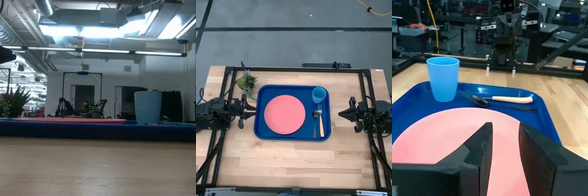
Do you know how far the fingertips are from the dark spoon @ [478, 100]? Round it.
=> roughly 36 cm
